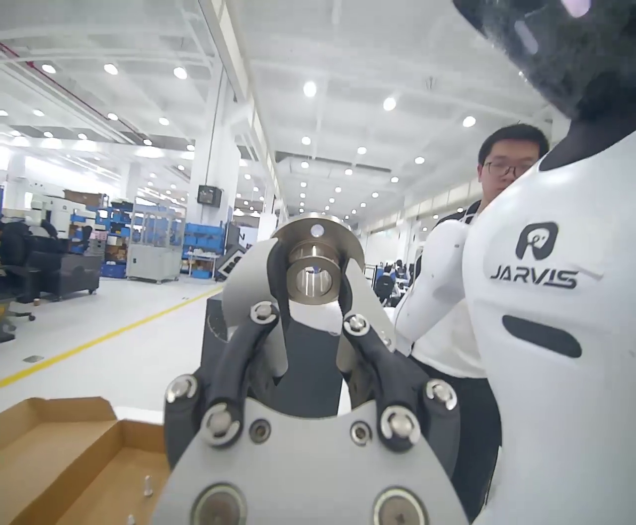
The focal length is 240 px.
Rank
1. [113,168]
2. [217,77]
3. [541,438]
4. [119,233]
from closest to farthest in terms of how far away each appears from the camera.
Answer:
[541,438] → [217,77] → [119,233] → [113,168]

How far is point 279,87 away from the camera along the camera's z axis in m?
4.928

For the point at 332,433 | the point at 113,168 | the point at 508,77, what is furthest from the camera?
the point at 113,168

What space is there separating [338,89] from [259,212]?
13.186 ft

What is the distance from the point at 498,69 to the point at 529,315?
5.751m

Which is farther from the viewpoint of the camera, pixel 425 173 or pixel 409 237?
pixel 409 237

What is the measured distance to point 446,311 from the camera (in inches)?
18.85

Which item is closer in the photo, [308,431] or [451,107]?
[308,431]

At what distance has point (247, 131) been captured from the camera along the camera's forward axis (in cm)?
581.5

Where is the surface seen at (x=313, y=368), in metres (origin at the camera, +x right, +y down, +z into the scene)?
(0.016, 0.454, 1.047)

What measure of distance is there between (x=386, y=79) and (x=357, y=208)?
159.12 inches

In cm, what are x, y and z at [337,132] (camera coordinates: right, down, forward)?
(69.9, -345.4, 608.2)

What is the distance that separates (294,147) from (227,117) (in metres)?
2.155

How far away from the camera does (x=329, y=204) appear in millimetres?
8093

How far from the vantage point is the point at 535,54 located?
0.201 meters

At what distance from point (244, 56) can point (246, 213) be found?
3.935 meters

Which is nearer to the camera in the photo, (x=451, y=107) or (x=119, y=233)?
(x=451, y=107)

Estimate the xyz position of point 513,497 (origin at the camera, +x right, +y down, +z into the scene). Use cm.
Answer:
(21.9, 25.0, 22.2)

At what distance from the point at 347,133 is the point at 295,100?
157.8 cm

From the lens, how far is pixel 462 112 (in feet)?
15.692

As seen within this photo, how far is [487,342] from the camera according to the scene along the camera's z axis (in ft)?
0.814

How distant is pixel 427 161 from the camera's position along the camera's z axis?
21.743 ft

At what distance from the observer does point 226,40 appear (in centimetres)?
366.3
